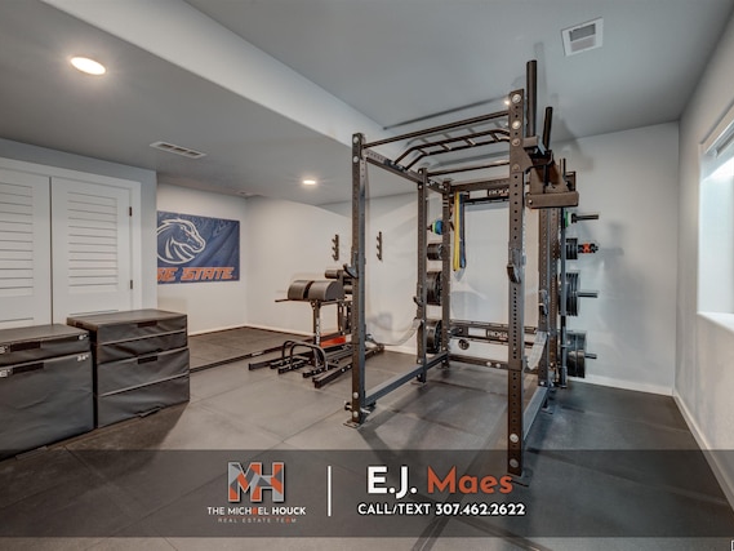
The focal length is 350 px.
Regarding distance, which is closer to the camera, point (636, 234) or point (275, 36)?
point (275, 36)

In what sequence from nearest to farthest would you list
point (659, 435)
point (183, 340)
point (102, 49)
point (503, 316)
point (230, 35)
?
point (102, 49) < point (230, 35) < point (659, 435) < point (183, 340) < point (503, 316)

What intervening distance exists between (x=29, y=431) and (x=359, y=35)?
3.51 meters

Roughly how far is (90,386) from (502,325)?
393 centimetres

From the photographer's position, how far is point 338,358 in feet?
15.6

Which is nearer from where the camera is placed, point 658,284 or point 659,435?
point 659,435

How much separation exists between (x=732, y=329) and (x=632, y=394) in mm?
1961

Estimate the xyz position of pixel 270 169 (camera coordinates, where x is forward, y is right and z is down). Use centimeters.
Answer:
(414, -114, -125)

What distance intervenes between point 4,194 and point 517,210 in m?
4.23

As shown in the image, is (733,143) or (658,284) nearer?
(733,143)

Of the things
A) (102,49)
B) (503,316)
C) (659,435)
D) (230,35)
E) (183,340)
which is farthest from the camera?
(503,316)

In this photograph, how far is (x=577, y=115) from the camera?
342 cm

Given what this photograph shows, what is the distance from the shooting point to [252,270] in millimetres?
7359

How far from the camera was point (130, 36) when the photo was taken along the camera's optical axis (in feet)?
5.86

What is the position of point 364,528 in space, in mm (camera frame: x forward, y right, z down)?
(1781, -13, 1278)

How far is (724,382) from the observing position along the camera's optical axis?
212cm

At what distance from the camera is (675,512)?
1.89m

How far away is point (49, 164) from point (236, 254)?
399 cm

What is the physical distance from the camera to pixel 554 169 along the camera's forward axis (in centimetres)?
239

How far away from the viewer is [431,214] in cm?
499

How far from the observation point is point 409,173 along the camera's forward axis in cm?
355

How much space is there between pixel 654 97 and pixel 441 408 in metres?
3.29

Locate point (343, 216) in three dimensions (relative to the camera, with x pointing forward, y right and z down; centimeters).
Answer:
(615, -40, -104)
